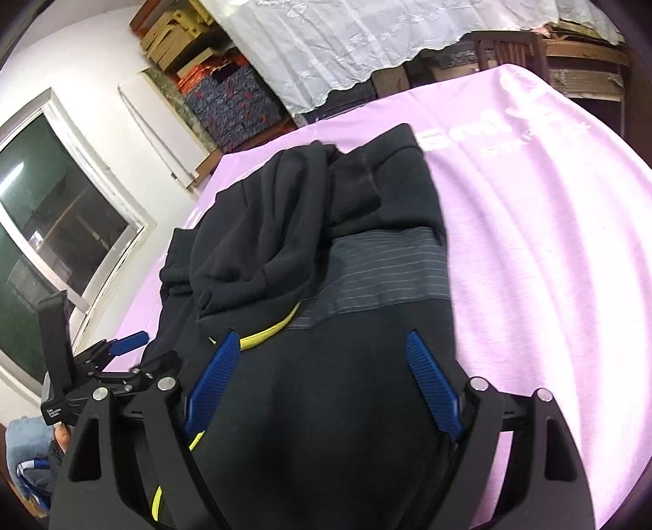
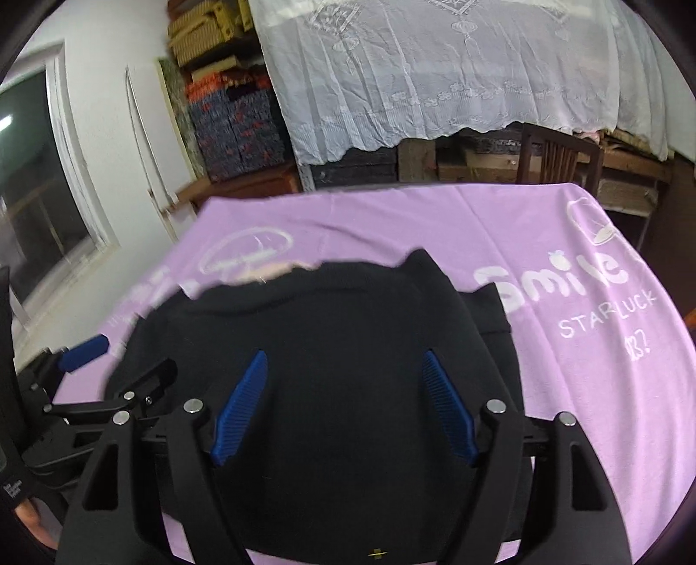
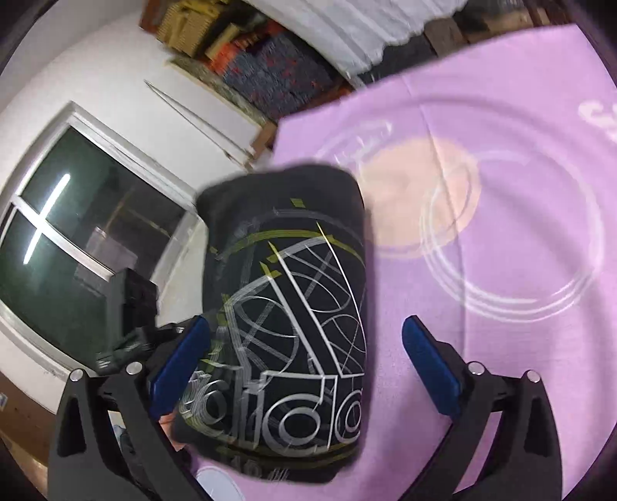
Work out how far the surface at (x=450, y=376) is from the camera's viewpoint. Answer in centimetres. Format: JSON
{"estimate_cm": 6.2}
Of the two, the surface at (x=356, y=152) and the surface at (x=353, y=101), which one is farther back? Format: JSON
{"estimate": "surface at (x=353, y=101)"}
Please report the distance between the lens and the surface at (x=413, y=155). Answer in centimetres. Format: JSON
{"estimate_cm": 22.9}
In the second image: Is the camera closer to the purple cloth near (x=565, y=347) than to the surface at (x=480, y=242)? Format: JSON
{"estimate": true}
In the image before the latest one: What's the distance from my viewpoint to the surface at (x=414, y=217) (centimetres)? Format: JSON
{"estimate_cm": 39.0}
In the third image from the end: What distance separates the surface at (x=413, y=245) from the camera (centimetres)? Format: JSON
{"estimate_cm": 16.1}
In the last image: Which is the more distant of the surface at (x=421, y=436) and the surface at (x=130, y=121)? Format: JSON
{"estimate": "surface at (x=130, y=121)"}
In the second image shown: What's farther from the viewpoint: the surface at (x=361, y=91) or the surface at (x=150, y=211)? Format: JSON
{"estimate": "surface at (x=150, y=211)"}
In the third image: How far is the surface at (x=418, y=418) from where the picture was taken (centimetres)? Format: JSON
{"estimate_cm": 10.4}
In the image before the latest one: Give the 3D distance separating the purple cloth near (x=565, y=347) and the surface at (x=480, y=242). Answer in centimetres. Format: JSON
{"estimate_cm": 18.0}
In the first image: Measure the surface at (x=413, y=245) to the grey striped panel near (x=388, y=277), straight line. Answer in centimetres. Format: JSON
{"estimate_cm": 3.0}
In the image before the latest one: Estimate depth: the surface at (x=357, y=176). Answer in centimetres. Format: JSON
{"estimate_cm": 109.0}
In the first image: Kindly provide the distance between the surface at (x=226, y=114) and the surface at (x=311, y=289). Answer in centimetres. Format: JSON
{"estimate_cm": 147.2}
